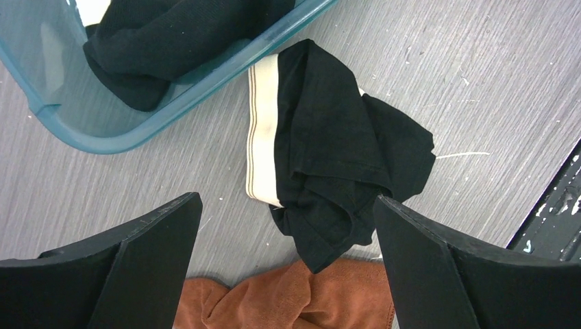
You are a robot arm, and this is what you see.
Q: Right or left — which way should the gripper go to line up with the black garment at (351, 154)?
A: right
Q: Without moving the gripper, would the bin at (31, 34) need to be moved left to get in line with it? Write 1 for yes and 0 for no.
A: 0
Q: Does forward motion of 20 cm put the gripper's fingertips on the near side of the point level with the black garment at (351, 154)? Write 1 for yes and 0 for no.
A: 0
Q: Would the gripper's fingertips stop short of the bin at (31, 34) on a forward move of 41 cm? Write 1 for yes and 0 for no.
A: 0
